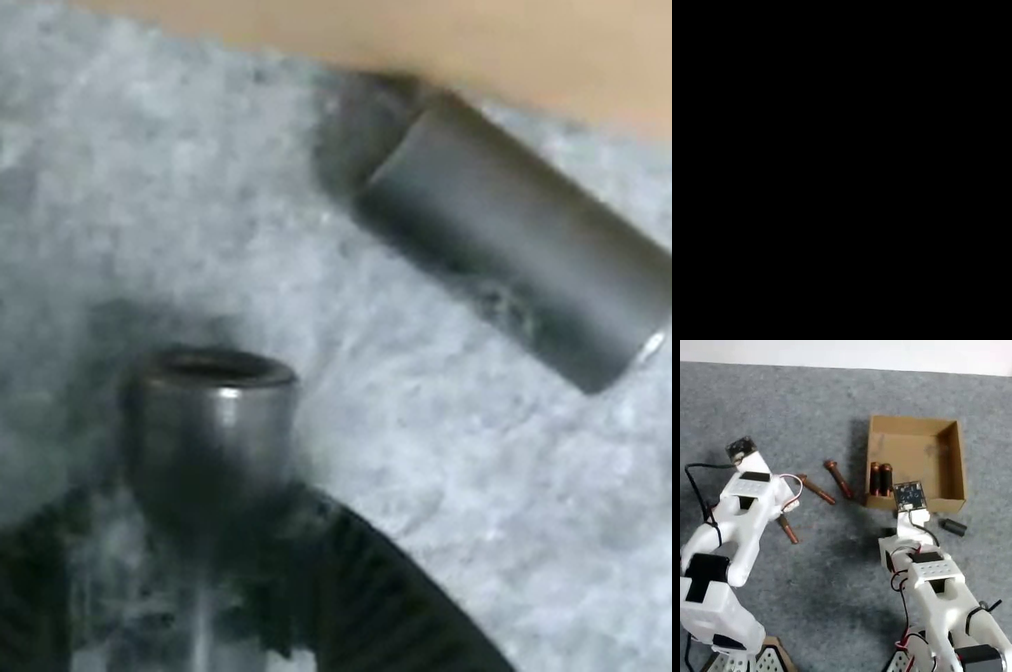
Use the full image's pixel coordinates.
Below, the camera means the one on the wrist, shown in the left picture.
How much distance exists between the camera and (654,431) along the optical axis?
4.93 inches

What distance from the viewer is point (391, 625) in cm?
10.2

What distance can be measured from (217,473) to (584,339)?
42 mm

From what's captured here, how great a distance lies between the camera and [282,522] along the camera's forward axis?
0.11 metres

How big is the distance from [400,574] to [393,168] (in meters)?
0.04

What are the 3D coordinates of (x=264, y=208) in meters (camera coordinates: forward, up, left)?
(0.124, 0.015, 0.008)

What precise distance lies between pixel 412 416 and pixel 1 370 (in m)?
0.05

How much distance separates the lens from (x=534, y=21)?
10.2 centimetres

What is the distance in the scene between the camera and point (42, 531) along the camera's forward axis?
10.7cm

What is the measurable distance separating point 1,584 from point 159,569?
0.01m

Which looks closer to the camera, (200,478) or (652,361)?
(200,478)

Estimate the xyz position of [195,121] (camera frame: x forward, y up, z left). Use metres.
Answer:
(0.124, 0.025, 0.017)

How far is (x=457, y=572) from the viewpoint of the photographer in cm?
12.2

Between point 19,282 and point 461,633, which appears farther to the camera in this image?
point 19,282

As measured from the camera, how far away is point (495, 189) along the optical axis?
0.11 metres

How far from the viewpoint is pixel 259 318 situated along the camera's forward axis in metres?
0.12

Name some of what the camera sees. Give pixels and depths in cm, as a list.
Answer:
- sleeve (212, 421): 10.1 cm
